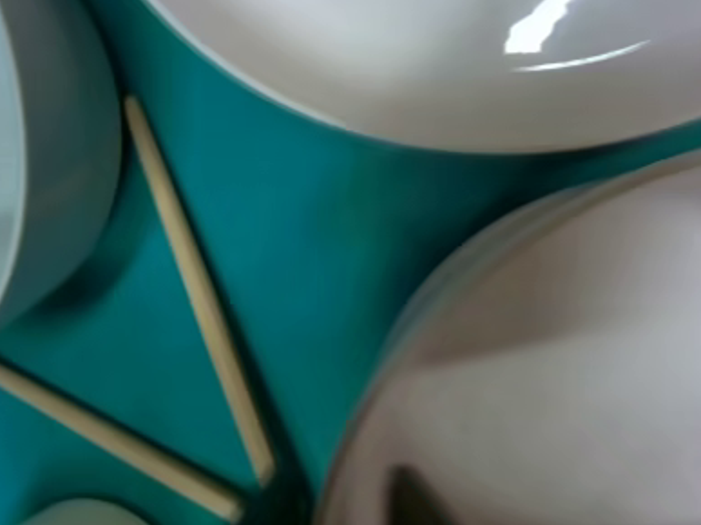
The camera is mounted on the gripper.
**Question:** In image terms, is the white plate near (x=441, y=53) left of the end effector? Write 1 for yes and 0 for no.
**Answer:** 0

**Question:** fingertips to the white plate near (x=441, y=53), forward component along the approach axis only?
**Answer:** Along the tool axis, the white plate near (x=441, y=53) sits beyond the tool tip by 0.057 metres.

